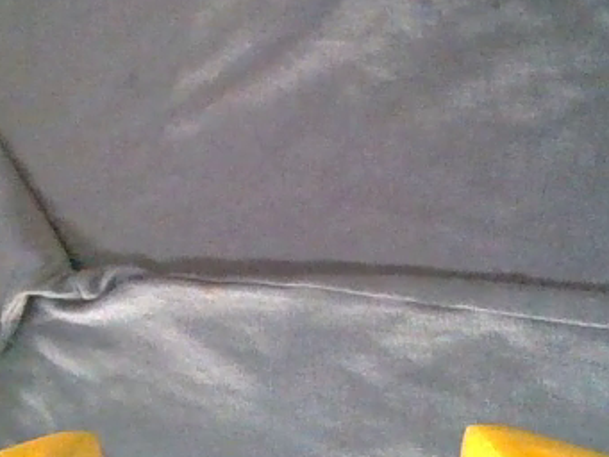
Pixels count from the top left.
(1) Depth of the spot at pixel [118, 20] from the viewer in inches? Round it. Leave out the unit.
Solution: 12
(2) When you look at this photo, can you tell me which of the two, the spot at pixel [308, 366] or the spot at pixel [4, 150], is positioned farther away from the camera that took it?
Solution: spot at pixel [4, 150]
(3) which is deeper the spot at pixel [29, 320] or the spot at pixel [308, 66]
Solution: spot at pixel [29, 320]
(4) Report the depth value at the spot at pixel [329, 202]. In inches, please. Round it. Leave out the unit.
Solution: 9
